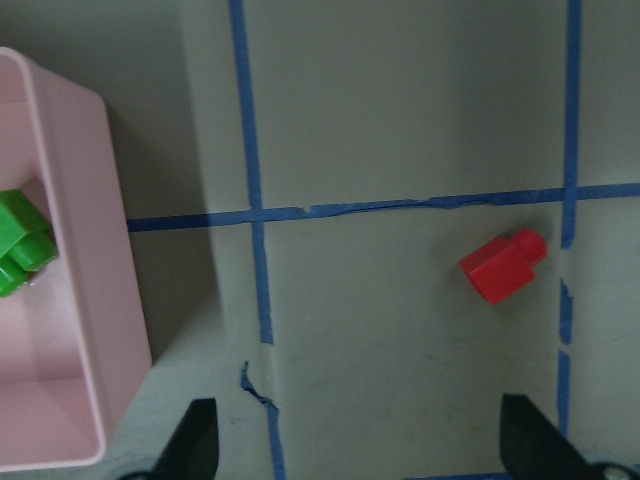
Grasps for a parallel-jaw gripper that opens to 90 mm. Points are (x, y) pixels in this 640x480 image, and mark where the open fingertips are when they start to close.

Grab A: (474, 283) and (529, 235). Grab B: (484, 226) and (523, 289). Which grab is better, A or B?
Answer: B

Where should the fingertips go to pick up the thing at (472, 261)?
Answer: [[481, 215], [516, 306]]

